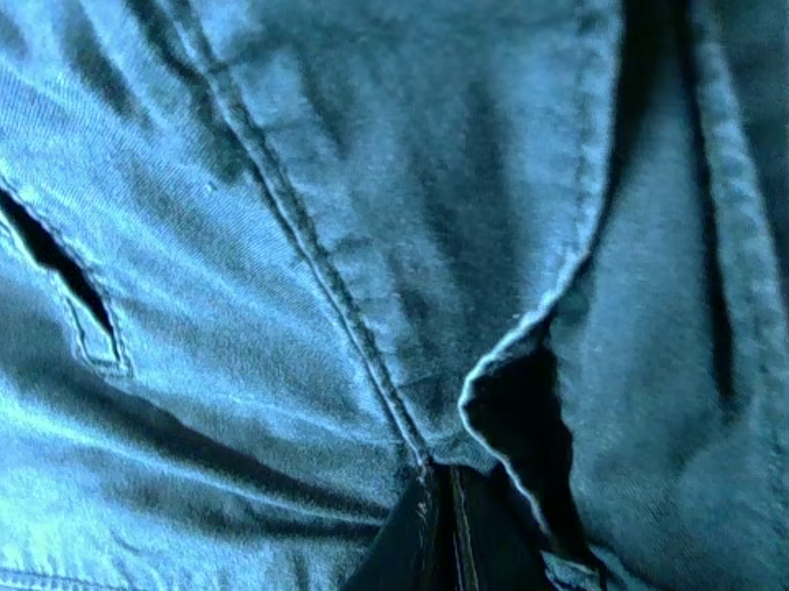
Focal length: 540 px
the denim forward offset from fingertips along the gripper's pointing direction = 0.010 m
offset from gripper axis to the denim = left 0.015 m, up 0.043 m
